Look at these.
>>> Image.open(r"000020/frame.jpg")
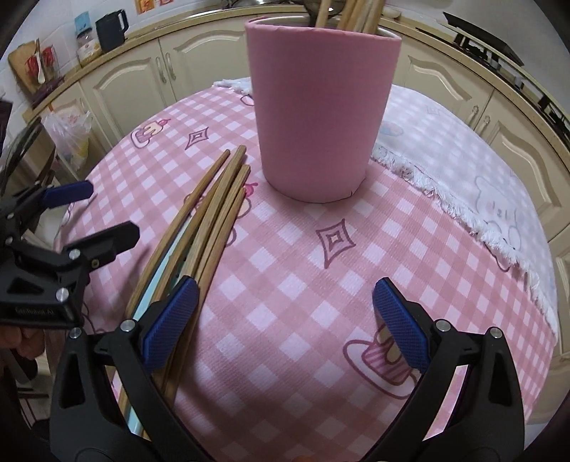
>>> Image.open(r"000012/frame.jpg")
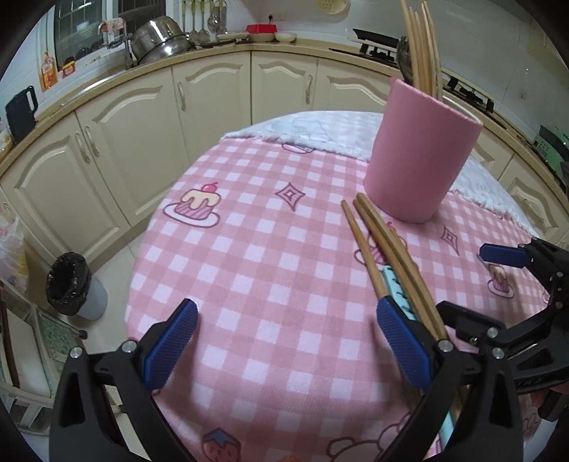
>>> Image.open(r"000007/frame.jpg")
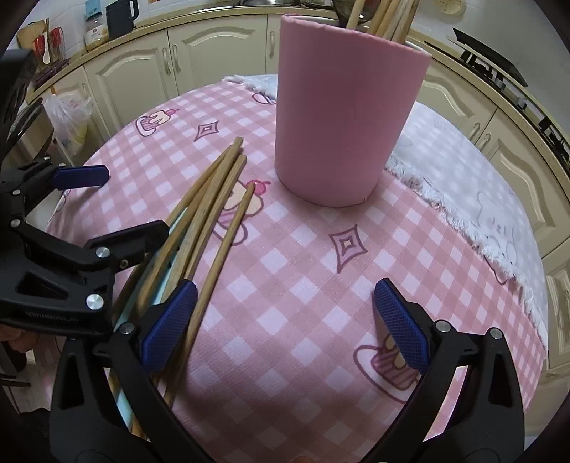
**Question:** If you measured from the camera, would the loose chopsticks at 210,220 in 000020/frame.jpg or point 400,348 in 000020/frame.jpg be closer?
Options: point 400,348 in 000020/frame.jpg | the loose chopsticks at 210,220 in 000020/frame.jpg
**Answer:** point 400,348 in 000020/frame.jpg

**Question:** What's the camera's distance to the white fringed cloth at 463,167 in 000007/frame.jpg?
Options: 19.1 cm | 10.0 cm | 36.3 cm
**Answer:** 19.1 cm

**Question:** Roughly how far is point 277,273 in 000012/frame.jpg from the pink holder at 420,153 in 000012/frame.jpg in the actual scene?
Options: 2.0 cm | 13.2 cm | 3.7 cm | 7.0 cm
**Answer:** 13.2 cm

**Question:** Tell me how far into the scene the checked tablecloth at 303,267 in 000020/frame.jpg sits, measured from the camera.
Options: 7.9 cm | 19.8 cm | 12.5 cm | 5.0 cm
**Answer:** 12.5 cm

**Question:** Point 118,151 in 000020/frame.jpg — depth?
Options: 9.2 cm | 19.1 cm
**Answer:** 19.1 cm

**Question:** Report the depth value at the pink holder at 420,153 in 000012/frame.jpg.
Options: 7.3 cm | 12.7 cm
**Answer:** 12.7 cm

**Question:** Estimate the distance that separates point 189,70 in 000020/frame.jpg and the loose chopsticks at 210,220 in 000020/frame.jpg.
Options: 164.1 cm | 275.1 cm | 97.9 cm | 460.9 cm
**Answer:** 97.9 cm

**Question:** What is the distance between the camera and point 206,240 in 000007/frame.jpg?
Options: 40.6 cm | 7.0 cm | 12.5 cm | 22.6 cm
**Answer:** 12.5 cm

